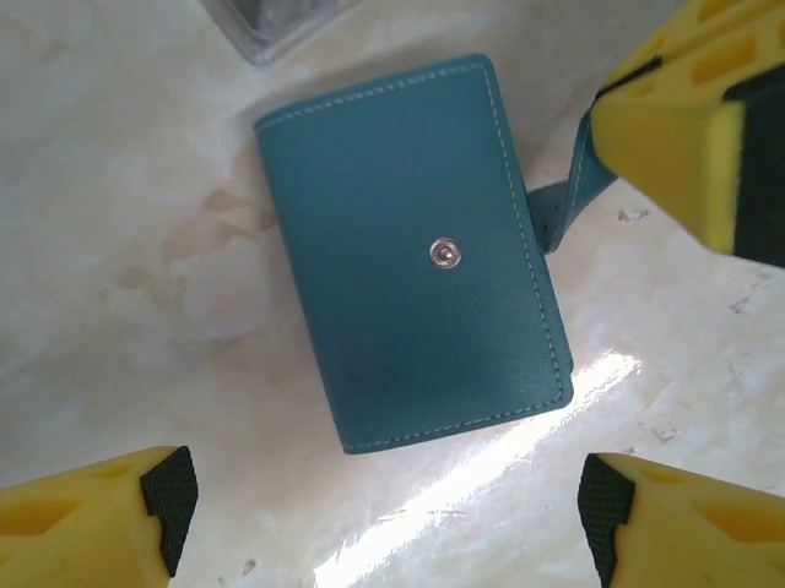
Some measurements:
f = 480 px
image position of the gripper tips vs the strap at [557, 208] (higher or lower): Lower
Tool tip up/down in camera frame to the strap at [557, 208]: Up
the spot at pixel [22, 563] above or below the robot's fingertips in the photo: Below
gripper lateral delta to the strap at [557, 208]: 49mm right
